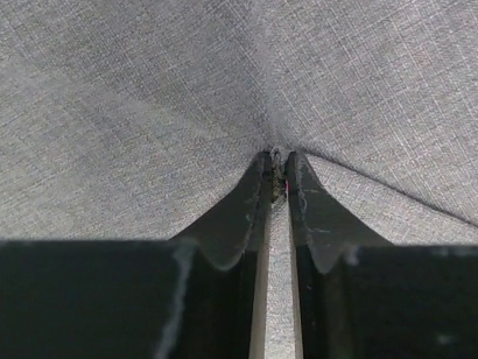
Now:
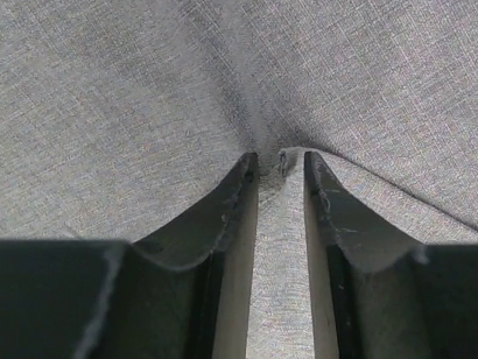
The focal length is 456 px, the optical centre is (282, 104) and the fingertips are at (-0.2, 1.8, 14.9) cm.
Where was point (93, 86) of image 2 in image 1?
[80, 97]
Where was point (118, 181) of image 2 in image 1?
[113, 197]
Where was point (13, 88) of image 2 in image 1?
out of view
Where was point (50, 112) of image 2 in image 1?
[36, 122]
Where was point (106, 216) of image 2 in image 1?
[102, 234]
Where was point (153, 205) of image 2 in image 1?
[154, 224]
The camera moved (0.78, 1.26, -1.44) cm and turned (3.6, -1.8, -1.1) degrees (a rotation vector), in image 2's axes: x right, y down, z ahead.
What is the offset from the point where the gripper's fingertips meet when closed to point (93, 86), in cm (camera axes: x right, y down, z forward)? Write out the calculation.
Same point in image 1: (80, 97)
Lens distortion: small
Corrected for the turn = (80, 97) rotated by (-3.6, 1.8, 1.1) degrees = (97, 122)
Shift in y = 122 − 86 = 36 px
Pixels from centre = 122 − 104 = 18 px
Depth = (focal length × move down − pixels from centre × move ahead) / shift = (456 × 1.26 − 18 × (-1.44)) / 36 = (574.56 − (-25.92)) / 36 = 600.48 / 36 = 16.7 cm
Right of the camera = (x − centre x) × depth / focal length = (93 − 282) × 16.7 / 456 = -6.9 cm
Down from the camera = (y − centre y) × depth / focal length = (86 − 104) × 16.7 / 456 = -0.7 cm
Offset = (right, down, depth) − fingertips = (-6.9, -0.7, 16.7) − (-0.2, 1.8, 14.9) = (-6.7, -2.5, 1.8) cm
Between the fingers? no
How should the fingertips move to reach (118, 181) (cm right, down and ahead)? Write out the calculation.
Same point in image 1: (113, 197)
Lens distortion: small
Corrected for the turn = (113, 197) rotated by (-3.6, 1.8, 1.1) degrees = (125, 223)
Shift in y = 223 − 181 = 42 px
Pixels from centre = 223 − 104 = 119 px
Depth = (focal length × move down − pixels from centre × move ahead) / shift = (456 × 1.26 − 119 × (-1.44)) / 42 = (574.56 − (-171.36)) / 42 = 745.92 / 42 = 17.8 cm
Right of the camera = (x − centre x) × depth / focal length = (118 − 282) × 17.8 / 456 = -6.4 cm
Down from the camera = (y − centre y) × depth / focal length = (181 − 104) × 17.8 / 456 = 3.0 cm
Offset = (right, down, depth) − fingertips = (-6.4, 3.0, 17.8) − (-0.2, 1.8, 14.9) = (-6.2, 1.2, 2.9) cm
Between the fingers? no
